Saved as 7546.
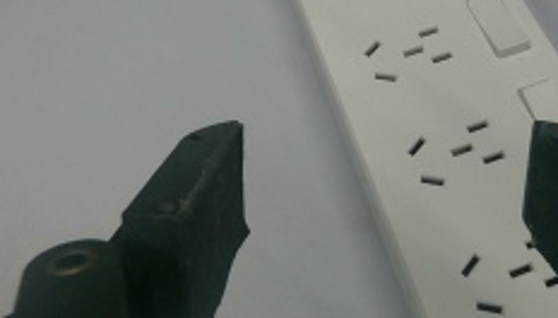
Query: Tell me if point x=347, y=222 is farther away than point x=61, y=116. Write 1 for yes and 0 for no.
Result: 0
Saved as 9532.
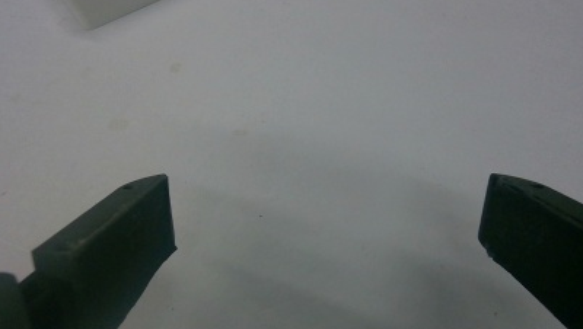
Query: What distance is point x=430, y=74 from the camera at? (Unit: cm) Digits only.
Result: 16.2
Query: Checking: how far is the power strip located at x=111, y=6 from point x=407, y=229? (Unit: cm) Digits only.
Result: 20.2
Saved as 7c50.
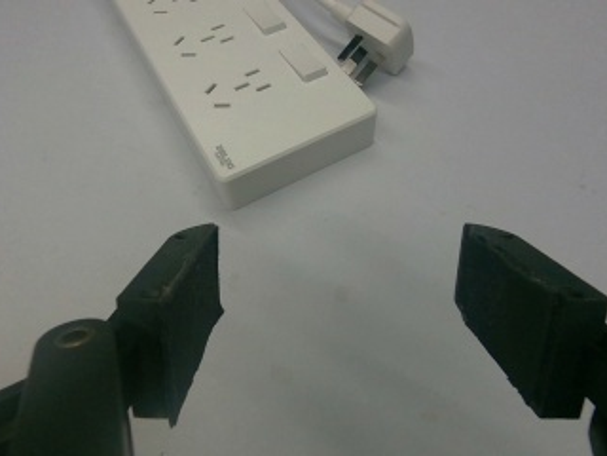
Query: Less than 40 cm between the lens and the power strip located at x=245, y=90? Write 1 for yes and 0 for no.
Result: 1
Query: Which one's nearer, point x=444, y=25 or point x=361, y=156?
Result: point x=361, y=156
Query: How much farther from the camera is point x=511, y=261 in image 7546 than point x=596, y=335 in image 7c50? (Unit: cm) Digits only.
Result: 9.3
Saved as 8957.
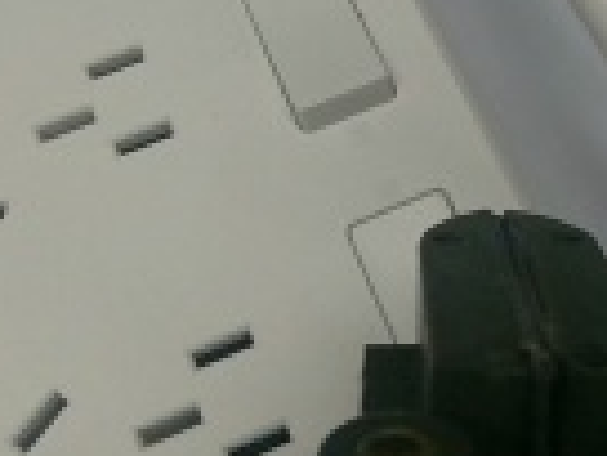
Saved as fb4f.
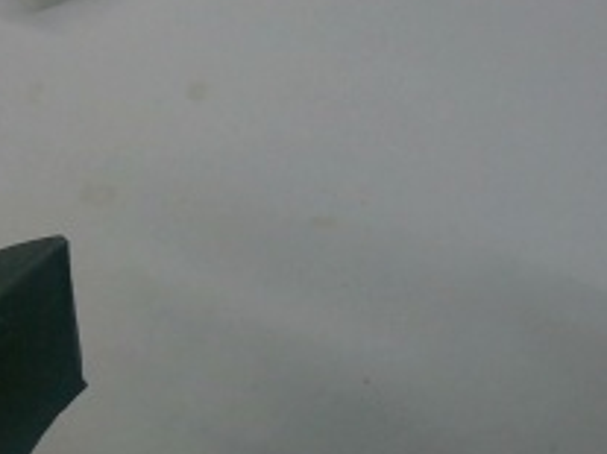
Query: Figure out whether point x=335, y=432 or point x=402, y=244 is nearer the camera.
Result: point x=335, y=432
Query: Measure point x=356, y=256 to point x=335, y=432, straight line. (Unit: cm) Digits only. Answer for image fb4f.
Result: 4.2
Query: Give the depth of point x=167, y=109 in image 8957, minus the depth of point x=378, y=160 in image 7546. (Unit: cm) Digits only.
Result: -4.8
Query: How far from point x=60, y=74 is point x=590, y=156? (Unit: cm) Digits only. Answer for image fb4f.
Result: 15.5
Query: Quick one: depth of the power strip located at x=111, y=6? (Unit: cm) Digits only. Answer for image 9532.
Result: 18.7
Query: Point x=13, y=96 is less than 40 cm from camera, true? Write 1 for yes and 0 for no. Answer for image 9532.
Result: 1
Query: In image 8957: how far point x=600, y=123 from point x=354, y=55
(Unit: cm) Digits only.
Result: 4.6
